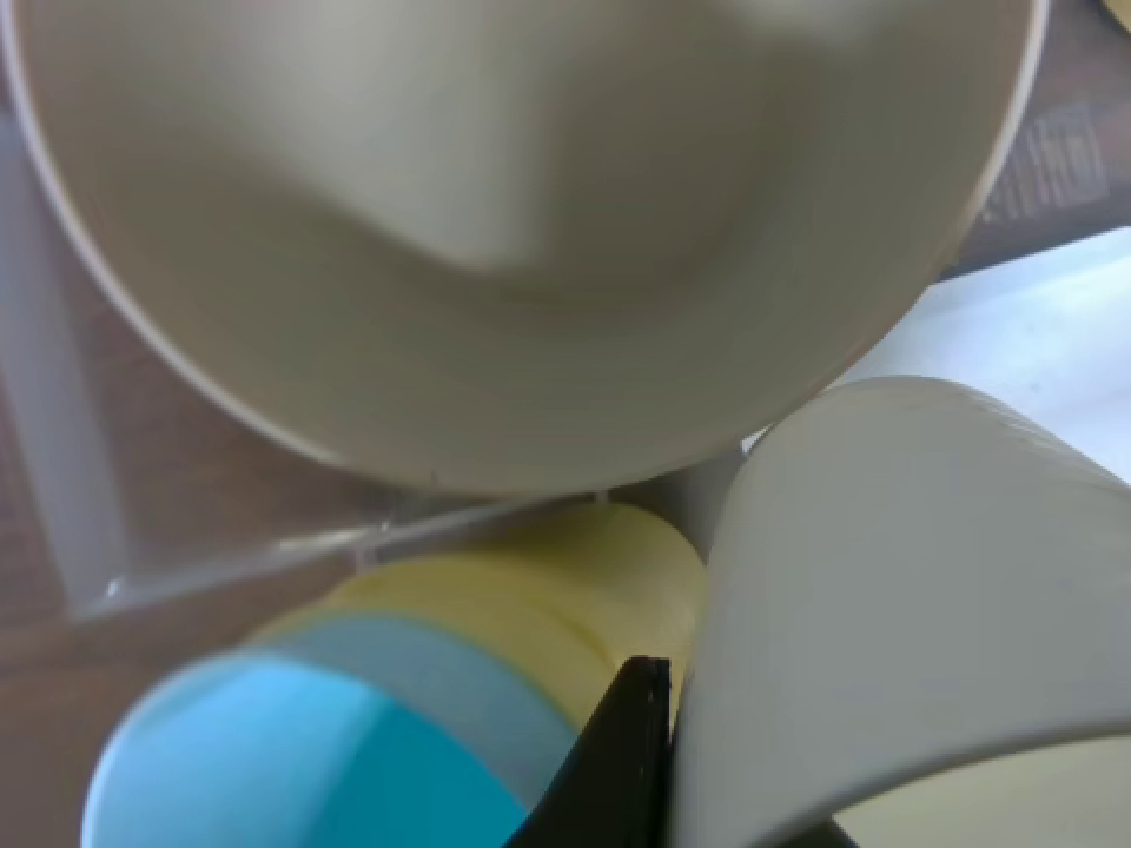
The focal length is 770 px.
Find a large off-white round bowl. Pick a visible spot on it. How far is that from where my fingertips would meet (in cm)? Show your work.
Where the fingertips would meet: pixel (654, 695), depth ~ 9.5 cm
Large off-white round bowl: pixel (507, 236), depth ~ 19.7 cm
Ahead = object depth - fingertip depth = 19.7 - 9.5 = 10.2 cm
Right of the fingertips ~ -3.9 cm
Down from the fingertips ~ -8.2 cm
Straight-line distance = sqrt(ahead**2 + right**2 + down**2) = sqrt(10.2**2 + (-3.9)**2 + (-8.2)**2) = 13.7 cm
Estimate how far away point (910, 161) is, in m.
0.140
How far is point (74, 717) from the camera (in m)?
0.237
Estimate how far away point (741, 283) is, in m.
0.177
